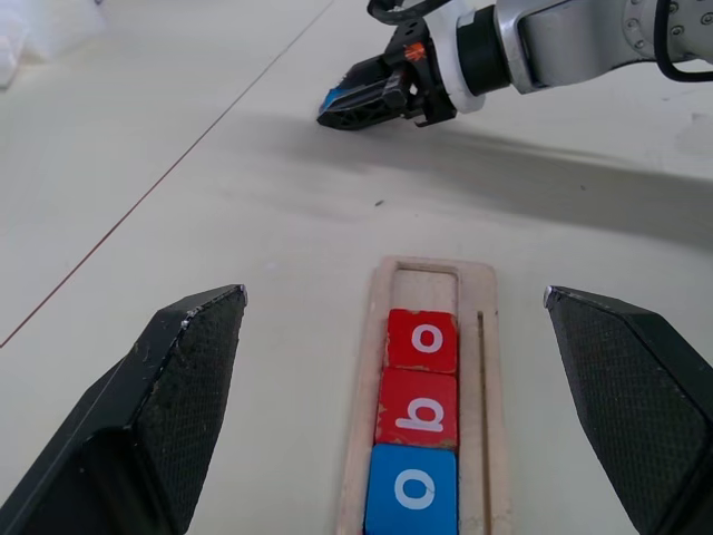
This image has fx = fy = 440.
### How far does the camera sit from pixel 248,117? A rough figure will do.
Approximately 0.33 m.

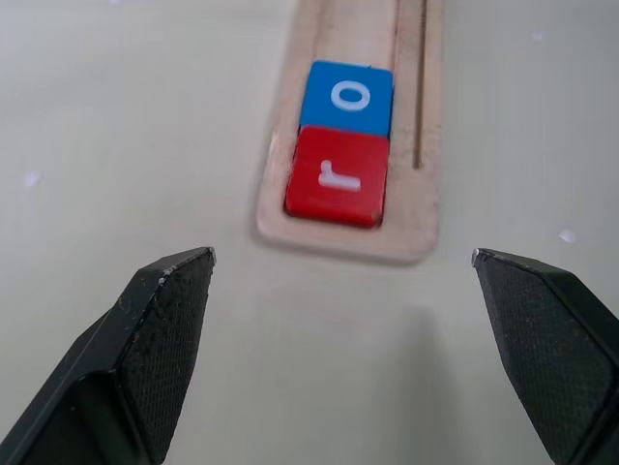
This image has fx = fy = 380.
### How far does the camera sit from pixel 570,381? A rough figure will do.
Approximately 0.06 m.

